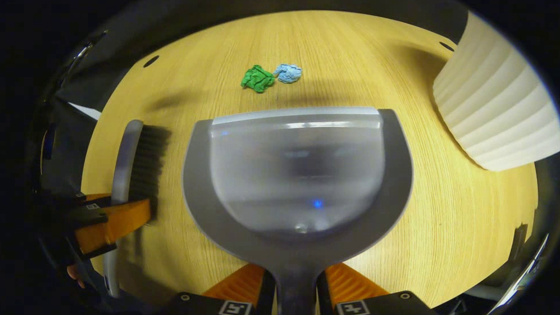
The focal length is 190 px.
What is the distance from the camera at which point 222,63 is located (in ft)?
0.754

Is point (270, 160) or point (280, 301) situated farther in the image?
point (270, 160)

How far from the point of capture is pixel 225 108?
0.195 m

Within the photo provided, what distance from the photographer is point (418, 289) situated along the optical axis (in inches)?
3.79

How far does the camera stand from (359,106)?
0.573 feet

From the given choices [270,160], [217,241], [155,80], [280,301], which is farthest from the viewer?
[155,80]

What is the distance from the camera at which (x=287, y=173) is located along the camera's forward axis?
155 millimetres

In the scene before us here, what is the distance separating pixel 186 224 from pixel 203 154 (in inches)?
3.21

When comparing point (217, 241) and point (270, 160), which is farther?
point (270, 160)

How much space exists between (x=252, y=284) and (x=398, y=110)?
0.227 metres

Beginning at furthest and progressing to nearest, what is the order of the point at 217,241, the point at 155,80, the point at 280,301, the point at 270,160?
the point at 155,80 > the point at 270,160 > the point at 217,241 > the point at 280,301

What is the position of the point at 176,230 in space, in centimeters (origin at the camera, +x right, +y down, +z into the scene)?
(-11.0, 8.2, 15.5)

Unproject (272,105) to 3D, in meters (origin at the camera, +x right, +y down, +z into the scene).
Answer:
(-0.009, -0.062, 0.187)

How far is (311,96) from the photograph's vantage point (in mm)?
186

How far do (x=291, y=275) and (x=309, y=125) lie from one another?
139 millimetres

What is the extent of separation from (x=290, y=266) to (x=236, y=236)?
5.1cm

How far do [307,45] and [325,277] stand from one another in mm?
306

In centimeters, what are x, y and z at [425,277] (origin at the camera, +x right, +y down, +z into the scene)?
(14.9, 13.4, 10.0)

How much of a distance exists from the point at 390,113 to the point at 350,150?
6.0 centimetres

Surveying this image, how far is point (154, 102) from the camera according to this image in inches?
8.94

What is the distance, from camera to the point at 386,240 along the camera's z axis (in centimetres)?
12.6

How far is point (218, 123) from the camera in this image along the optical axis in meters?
0.173

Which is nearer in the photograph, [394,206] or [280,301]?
[280,301]
